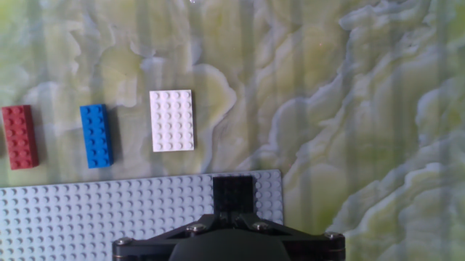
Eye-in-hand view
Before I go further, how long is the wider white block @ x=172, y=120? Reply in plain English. It measures roughly 0.048 m.
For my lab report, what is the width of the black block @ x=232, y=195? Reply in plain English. About 0.032 m.
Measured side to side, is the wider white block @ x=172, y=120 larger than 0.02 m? Yes
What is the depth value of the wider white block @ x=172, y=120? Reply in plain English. Roughly 0.258 m from the viewpoint.
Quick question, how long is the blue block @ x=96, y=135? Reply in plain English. It comes to about 0.048 m.
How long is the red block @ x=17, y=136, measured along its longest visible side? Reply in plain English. I'd guess 0.047 m.
